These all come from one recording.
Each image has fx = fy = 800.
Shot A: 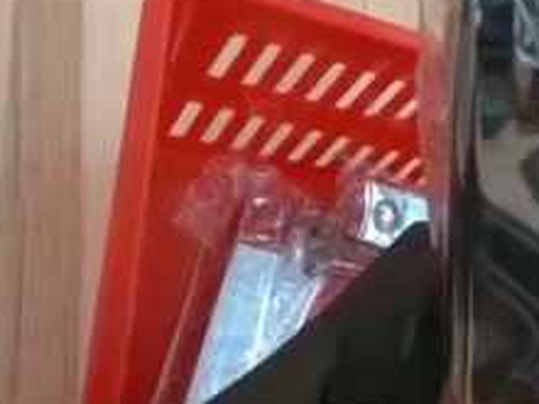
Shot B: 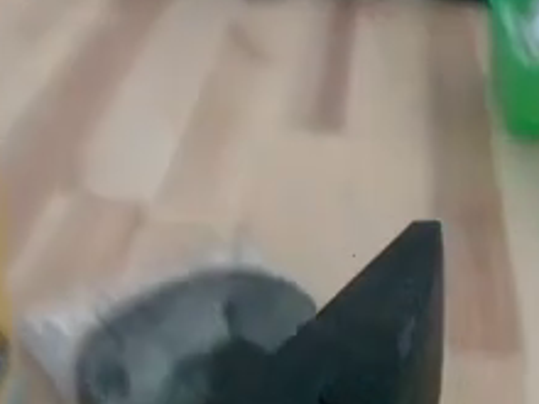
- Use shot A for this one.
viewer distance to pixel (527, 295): 3.0 in
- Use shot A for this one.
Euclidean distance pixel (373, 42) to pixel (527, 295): 3.5 in
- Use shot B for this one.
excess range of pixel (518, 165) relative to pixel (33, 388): 4.9 in
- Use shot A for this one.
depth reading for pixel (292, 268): 7.1 in
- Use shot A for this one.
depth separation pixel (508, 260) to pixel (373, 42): 3.1 in
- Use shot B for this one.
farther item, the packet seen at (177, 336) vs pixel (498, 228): Pixel (498, 228)
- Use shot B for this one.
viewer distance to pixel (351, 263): 14.8 in
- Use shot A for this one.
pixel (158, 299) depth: 6.9 in
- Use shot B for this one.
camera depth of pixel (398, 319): 3.0 in
